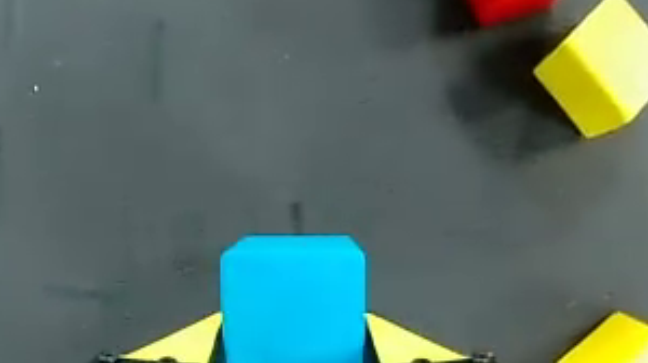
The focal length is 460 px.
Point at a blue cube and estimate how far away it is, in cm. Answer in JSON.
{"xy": [294, 290], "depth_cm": 9.3}
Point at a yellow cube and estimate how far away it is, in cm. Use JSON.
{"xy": [605, 72], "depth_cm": 10.5}
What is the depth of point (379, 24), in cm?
15.0
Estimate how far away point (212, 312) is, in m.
0.149
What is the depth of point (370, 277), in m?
0.141
